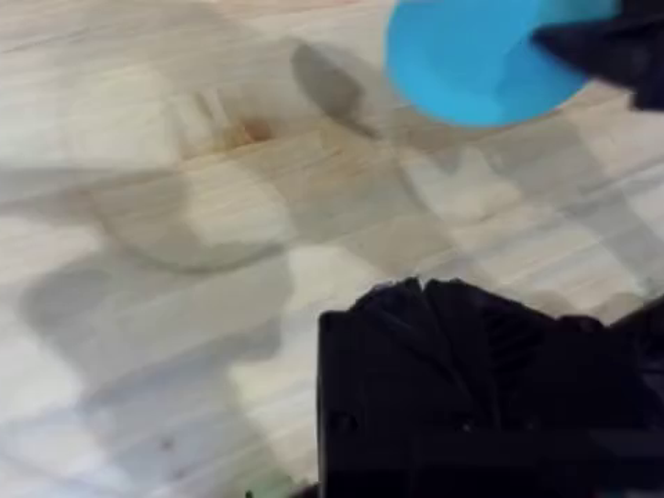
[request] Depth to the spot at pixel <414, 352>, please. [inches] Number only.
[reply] 6.1
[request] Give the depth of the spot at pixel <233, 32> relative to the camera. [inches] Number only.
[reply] 14.9
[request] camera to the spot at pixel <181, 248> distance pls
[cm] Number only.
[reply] 36.8
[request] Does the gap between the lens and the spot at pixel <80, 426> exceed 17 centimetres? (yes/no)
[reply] yes
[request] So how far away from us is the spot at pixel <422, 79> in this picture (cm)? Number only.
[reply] 29.1
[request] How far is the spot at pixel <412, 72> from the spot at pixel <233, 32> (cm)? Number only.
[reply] 16.2
